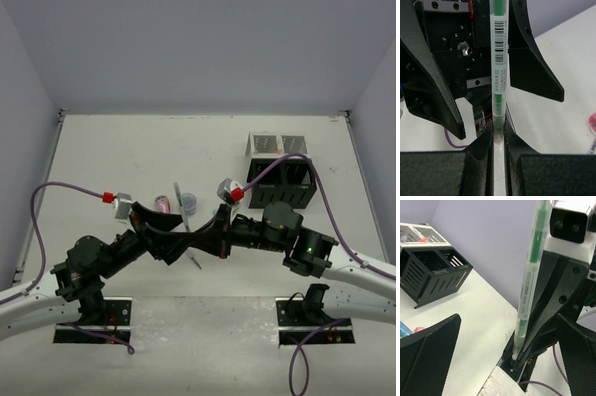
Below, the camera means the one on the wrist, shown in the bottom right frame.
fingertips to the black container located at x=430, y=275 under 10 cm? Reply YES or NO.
NO.
